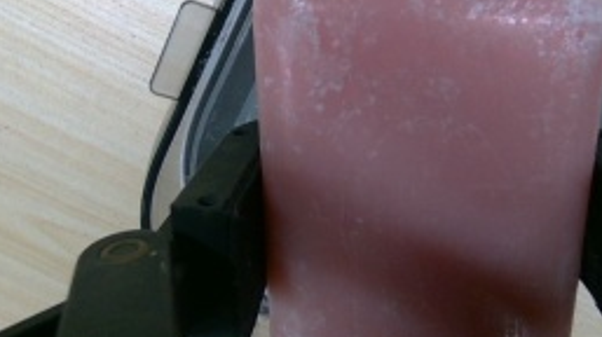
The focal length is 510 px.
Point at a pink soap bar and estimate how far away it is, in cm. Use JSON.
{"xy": [432, 59], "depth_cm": 6.9}
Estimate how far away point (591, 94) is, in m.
0.07
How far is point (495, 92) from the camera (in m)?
0.07
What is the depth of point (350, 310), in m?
0.08
